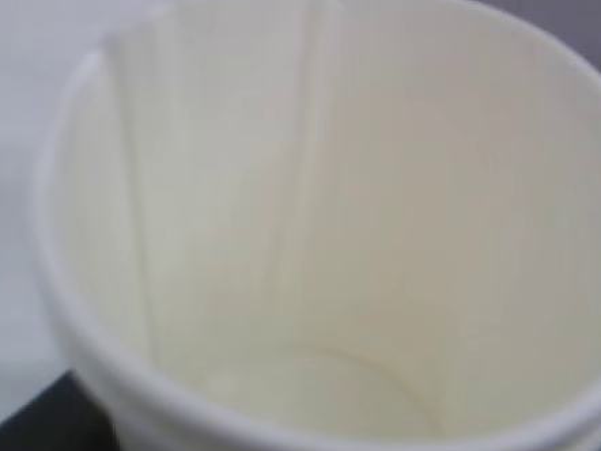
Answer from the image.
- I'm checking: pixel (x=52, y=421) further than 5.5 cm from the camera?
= yes
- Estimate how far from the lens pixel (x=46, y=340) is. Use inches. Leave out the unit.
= 8.0
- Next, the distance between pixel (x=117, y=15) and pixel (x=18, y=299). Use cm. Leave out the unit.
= 20.1
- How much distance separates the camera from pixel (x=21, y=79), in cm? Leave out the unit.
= 29.7
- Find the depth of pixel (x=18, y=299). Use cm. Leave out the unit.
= 21.1
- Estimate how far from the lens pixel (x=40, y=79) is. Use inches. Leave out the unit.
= 11.8
